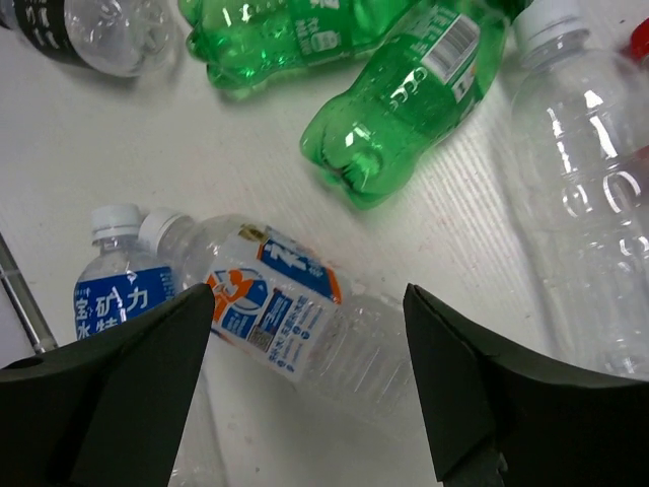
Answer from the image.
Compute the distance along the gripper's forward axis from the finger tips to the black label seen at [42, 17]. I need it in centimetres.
17.0 centimetres
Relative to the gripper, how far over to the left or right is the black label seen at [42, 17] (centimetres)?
Left by 16.2 centimetres
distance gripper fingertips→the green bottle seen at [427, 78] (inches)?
4.8 inches
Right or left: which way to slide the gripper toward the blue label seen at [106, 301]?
Left
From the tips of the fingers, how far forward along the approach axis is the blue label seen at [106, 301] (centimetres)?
4.0 centimetres
